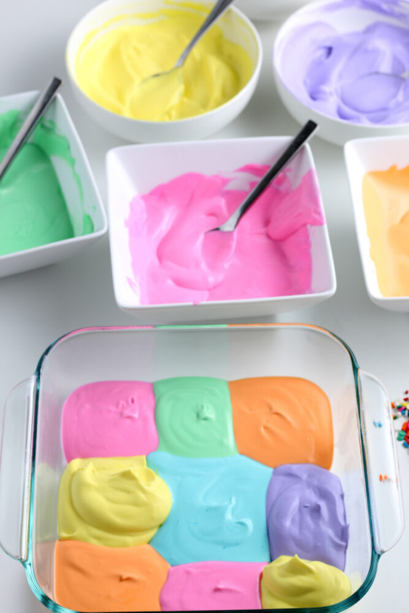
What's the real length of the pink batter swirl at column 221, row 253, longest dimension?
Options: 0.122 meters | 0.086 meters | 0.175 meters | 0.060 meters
0.122 meters
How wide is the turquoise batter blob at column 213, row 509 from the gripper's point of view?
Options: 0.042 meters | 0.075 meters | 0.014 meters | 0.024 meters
0.075 meters
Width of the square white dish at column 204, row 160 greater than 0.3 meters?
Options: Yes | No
No
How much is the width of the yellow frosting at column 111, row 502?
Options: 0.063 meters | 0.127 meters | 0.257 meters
0.063 meters
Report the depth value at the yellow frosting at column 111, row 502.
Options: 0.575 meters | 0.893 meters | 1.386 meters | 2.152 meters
0.575 meters
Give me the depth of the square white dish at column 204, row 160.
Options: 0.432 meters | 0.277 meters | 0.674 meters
0.674 meters
